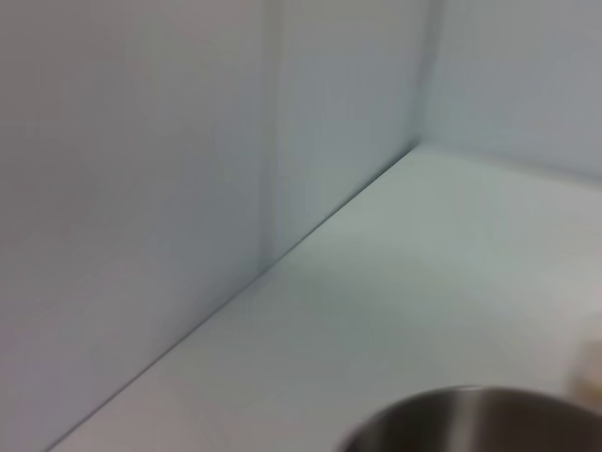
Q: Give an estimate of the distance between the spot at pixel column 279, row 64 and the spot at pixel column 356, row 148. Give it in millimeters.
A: 202 millimeters.
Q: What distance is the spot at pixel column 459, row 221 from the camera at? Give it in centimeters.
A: 63 centimeters.
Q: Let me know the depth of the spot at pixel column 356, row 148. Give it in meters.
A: 0.63 meters.
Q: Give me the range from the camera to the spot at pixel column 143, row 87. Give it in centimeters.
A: 34 centimeters.
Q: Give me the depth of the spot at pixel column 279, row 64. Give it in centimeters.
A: 45 centimeters.
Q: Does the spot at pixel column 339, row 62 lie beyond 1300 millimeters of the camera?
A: No.
